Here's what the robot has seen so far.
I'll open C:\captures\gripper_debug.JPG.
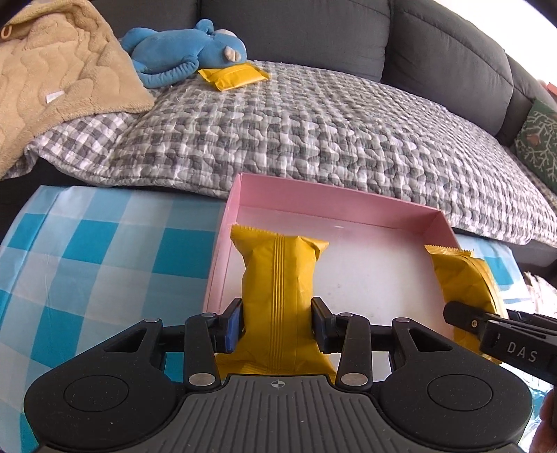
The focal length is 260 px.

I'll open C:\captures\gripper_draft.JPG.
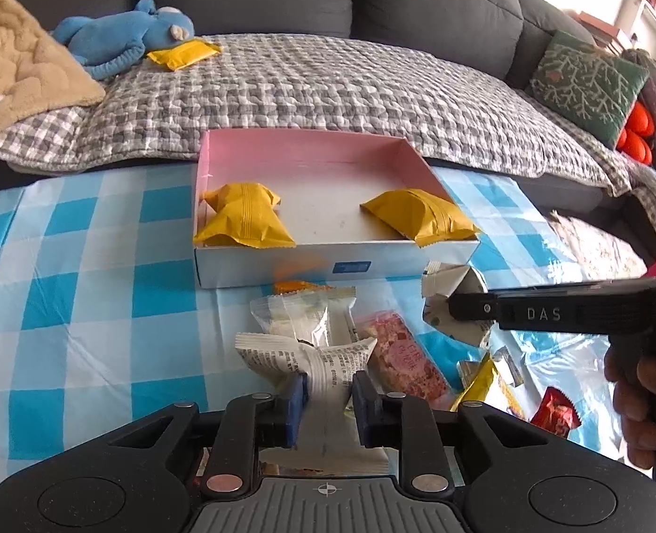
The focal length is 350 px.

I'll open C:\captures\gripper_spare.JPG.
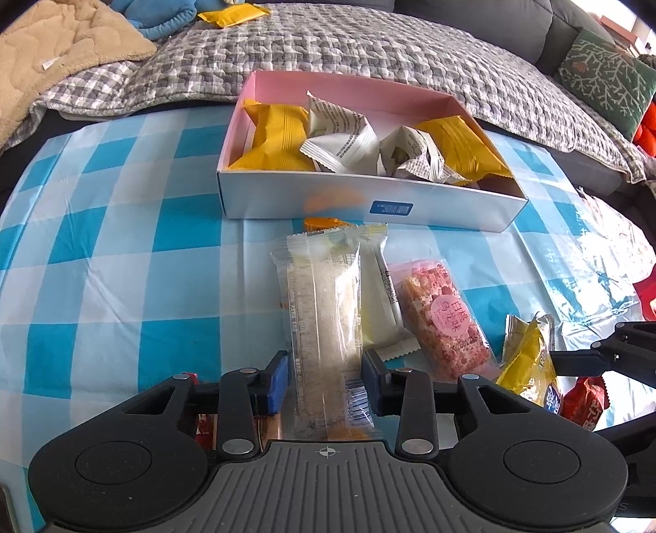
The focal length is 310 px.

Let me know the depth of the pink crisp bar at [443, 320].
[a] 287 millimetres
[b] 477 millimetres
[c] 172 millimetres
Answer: [c] 172 millimetres
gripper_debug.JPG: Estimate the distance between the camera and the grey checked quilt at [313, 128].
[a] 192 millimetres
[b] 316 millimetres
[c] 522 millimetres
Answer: [b] 316 millimetres
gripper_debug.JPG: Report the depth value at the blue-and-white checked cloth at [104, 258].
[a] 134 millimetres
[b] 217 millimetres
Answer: [b] 217 millimetres
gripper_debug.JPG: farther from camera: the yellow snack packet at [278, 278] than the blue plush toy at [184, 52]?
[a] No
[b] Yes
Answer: [a] No
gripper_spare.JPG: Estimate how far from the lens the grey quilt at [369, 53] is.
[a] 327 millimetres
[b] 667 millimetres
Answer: [a] 327 millimetres
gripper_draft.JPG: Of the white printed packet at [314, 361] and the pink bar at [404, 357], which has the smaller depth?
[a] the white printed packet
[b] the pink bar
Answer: [a] the white printed packet
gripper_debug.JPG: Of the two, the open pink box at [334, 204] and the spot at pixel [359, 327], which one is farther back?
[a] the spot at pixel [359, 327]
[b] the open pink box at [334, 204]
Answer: [b] the open pink box at [334, 204]
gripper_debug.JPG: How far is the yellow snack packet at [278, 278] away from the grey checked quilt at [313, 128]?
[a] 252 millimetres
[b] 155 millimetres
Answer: [a] 252 millimetres
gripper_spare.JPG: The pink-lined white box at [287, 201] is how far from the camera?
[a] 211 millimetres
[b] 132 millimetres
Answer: [a] 211 millimetres
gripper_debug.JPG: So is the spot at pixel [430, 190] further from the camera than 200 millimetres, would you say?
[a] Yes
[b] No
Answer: [a] Yes
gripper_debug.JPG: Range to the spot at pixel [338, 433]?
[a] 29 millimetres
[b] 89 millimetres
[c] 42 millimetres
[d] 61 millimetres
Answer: [c] 42 millimetres
